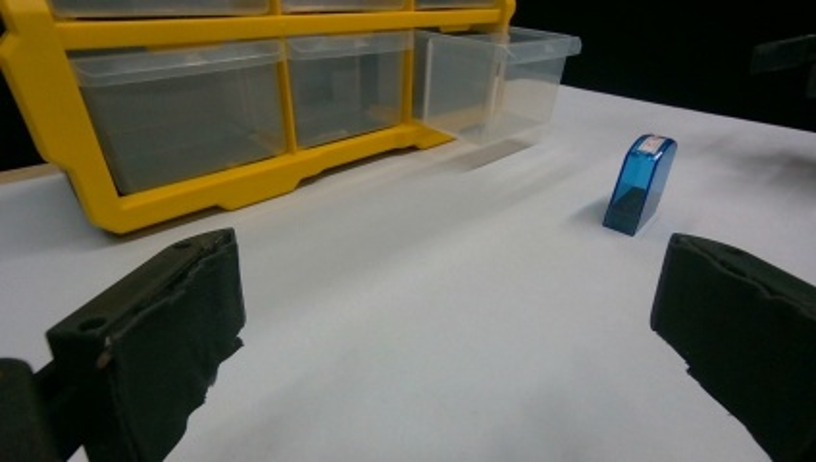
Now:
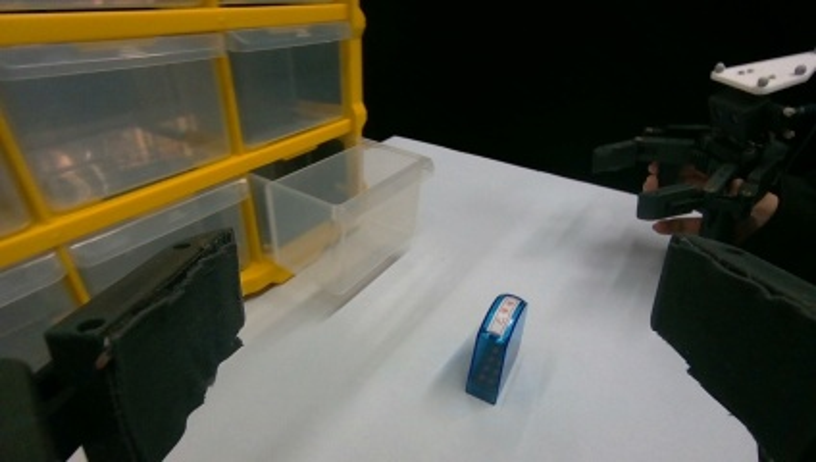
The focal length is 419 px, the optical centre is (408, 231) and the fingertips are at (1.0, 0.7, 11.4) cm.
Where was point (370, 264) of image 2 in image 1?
[510, 130]
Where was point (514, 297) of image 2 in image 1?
[659, 137]
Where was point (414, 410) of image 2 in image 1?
[552, 231]
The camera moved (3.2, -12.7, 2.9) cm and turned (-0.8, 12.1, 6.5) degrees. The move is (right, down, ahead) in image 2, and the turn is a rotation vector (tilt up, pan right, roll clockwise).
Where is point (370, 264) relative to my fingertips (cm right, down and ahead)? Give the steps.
In image 1: (510, 130)
Lens distortion: small
Corrected for the turn = (510, 130) rotated by (0.8, -12.1, -6.5) degrees = (408, 121)
Shift in y = 121 − 264 = -143 px
Pixels from centre = 121 − 231 = -110 px
Depth = (focal length × move down − pixels from centre × move ahead) / shift = (419 × (-12.7) − (-110) × 2.9) / (-143) = (-5321.3 − (-319)) / (-143) = -5002.3 / (-143) = 35.0 cm
Right of the camera = (x − centre x) × depth / focal length = (370 − 408) × 35.0 / 419 = -3.2 cm
Down from the camera = (y − centre y) × depth / focal length = (264 − 231) × 35.0 / 419 = 2.8 cm
Offset = (right, down, depth) − fingertips = (-3.2, 2.8, 35.0) − (1.0, 0.7, 11.4) = (-4.2, 2.1, 23.6) cm
Between the fingers? no
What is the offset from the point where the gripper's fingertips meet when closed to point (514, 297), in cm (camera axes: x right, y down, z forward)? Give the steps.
In image 1: (659, 137)
Lens distortion: small
Corrected for the turn = (659, 137) rotated by (0.8, -12.1, -6.5) degrees = (541, 119)
Shift in y = 119 − 297 = -178 px
Pixels from centre = 119 − 231 = -112 px
Depth = (focal length × move down − pixels from centre × move ahead) / shift = (419 × (-12.7) − (-112) × 2.9) / (-178) = (-5321.3 − (-324.8)) / (-178) = -4996.5 / (-178) = 28.1 cm
Right of the camera = (x − centre x) × depth / focal length = (514 − 408) × 28.1 / 419 = 7.1 cm
Down from the camera = (y − centre y) × depth / focal length = (297 − 231) × 28.1 / 419 = 4.4 cm
Offset = (right, down, depth) − fingertips = (7.1, 4.4, 28.1) − (1.0, 0.7, 11.4) = (6.1, 3.7, 16.7) cm
Between the fingers? no
